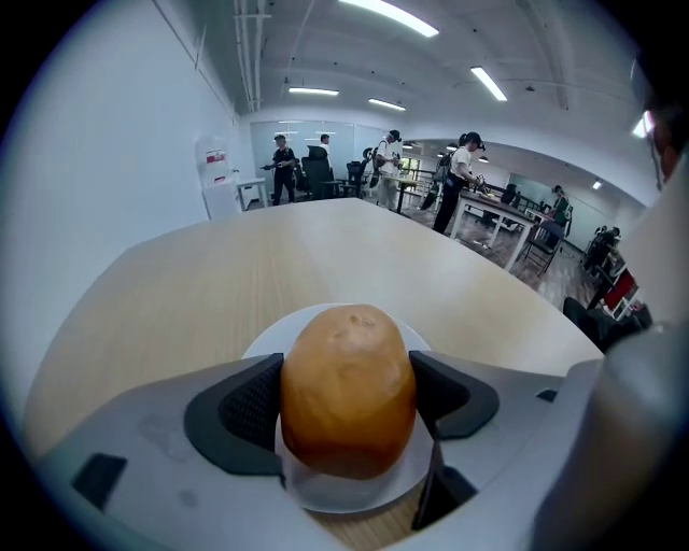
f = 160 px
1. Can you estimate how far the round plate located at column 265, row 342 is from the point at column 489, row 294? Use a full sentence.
The straight-line distance between the point at column 489, row 294 and the round plate located at column 265, row 342 is 27.1 cm.
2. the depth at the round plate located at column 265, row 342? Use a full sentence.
The round plate located at column 265, row 342 is at a depth of 11.7 cm.
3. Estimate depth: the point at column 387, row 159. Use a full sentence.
From where the picture was taken, the point at column 387, row 159 is about 252.3 cm away.
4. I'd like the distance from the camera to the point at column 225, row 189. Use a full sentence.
The range from the camera to the point at column 225, row 189 is 115.7 cm.
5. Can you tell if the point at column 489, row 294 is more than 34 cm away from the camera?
No.
